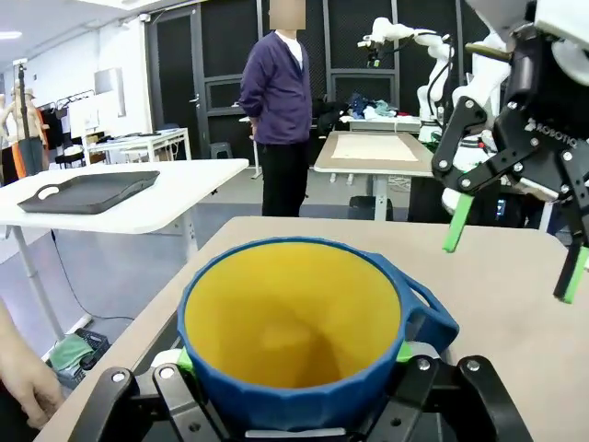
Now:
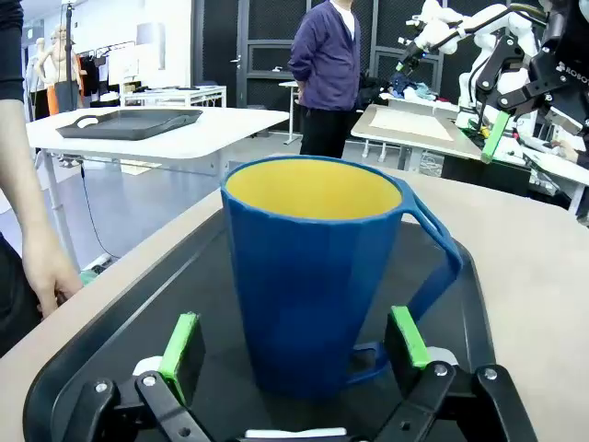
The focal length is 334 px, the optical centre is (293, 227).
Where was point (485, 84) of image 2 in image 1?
[443, 164]
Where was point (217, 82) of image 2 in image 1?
[178, 124]
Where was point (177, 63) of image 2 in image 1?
[136, 108]
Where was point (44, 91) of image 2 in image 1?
[9, 149]
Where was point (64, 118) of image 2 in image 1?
[26, 188]
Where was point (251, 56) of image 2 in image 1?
[209, 94]
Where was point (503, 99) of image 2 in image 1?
[465, 180]
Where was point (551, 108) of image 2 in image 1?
[521, 179]
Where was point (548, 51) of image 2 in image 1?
[516, 106]
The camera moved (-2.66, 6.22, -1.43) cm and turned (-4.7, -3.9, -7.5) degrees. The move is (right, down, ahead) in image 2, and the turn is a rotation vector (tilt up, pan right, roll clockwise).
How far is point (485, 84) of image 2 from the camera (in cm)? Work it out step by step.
Match in image 1: (443, 164)
Lens distortion: too large to triangulate
Depth ≈ 20.1 cm
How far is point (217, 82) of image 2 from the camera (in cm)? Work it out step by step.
Match in image 1: (178, 124)
Lens distortion: too large to triangulate
Depth ≈ 467.8 cm
